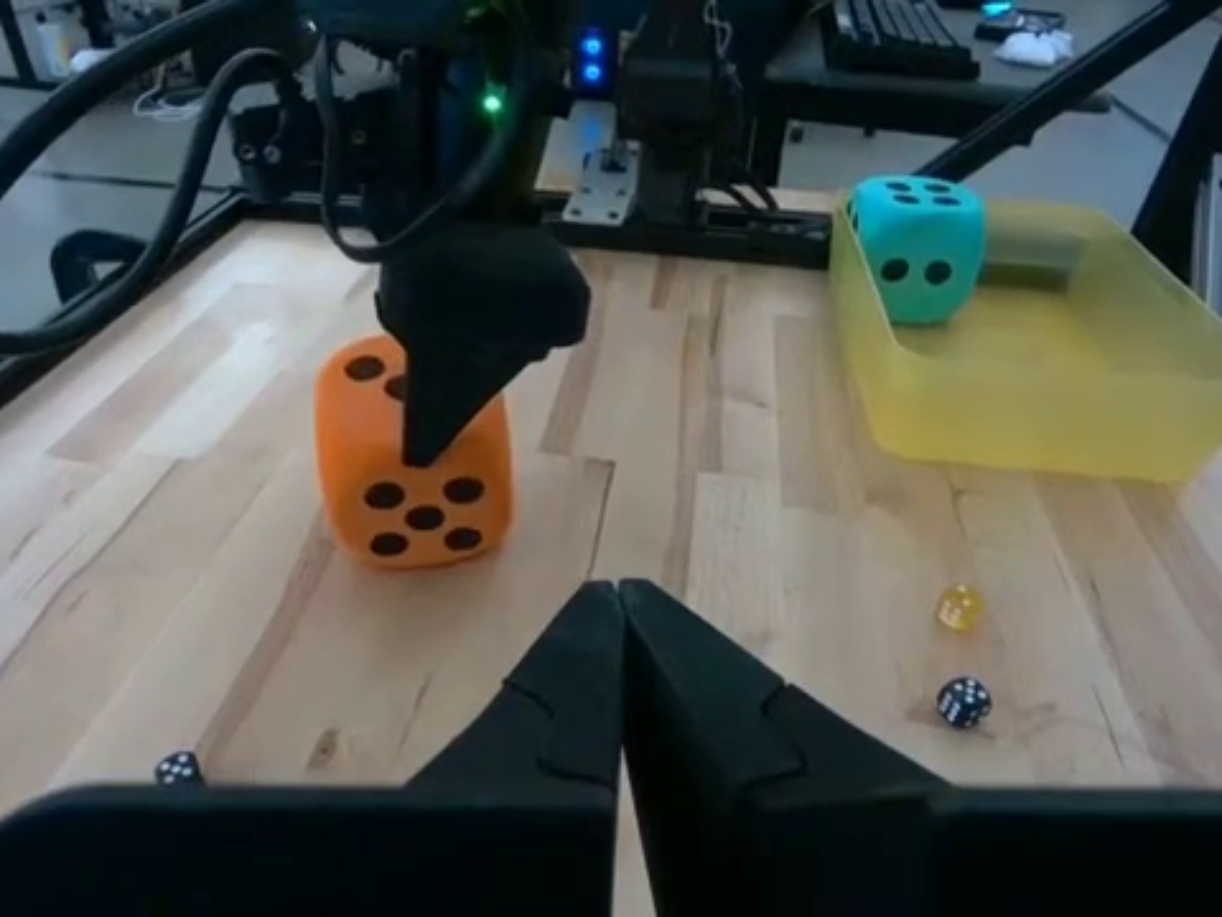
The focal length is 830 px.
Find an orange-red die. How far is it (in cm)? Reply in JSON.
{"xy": [416, 518], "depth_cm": 35.8}
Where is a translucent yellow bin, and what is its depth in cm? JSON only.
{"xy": [1083, 378], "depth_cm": 40.4}
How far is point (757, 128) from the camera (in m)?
0.973
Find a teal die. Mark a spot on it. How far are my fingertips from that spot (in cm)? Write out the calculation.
Where the fingertips would meet: pixel (620, 610), depth ~ 11.0 cm
Teal die: pixel (912, 215), depth ~ 52.6 cm
Forward = object depth - fingertip depth = 52.6 - 11.0 = 41.6 cm
Right of the fingertips ~ 22.6 cm
Down from the fingertips ~ -18.0 cm
Distance = sqrt(forward**2 + right**2 + down**2) = sqrt(41.6**2 + 22.6**2 + (-18.0)**2) = 50.6 cm
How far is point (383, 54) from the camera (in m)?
0.265
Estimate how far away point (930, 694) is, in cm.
33.0
